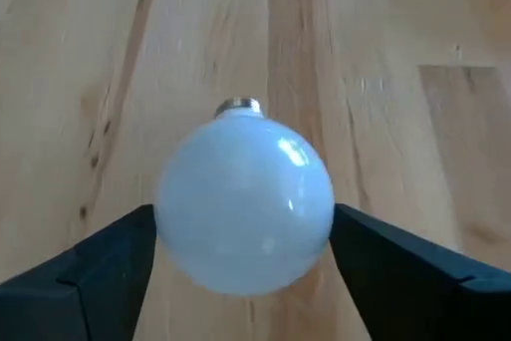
Prompt: Depth estimate for the lightbulb, please. No need to be exact. Reply in plain English.
Response: 9 cm or so.

Prompt: What's the minimum gripper opening that fits around the lightbulb? No need to be exact. Reply in plain English.
Response: Looks like 5 cm.

